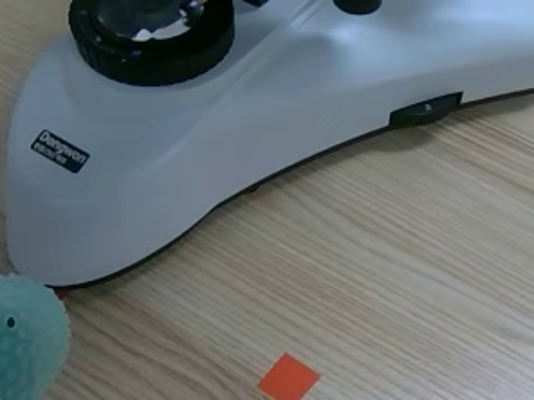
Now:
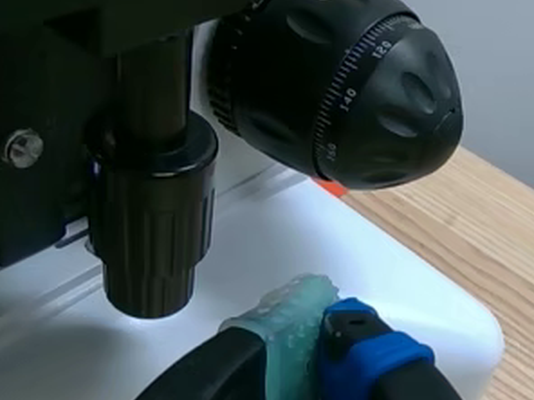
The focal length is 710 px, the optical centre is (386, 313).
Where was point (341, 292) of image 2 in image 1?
[455, 5]
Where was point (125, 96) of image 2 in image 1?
out of view
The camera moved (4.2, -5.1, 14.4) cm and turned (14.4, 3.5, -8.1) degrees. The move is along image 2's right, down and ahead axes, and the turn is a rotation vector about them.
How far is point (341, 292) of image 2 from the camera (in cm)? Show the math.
Match in image 1: (455, 5)
Lens distortion: small
Corrected for the turn = (455, 5) rotated by (-14.4, -3.5, 8.1) degrees = (436, 209)
Parallax in x = 436 - 341 = 95 px
Pixels from centre = 436 - 386 = 50 px
Depth = (focal length × move right - pixels from centre × move ahead) / parallax = (710 × 4.2 - 50 × 14.4) / 95 = (2982 - 720) / 95 = 2262 / 95 = 23.8 cm
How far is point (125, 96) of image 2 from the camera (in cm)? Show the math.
Match in image 1: out of view, so can't triangulate
Estimated depth ≈ 13.9 cm
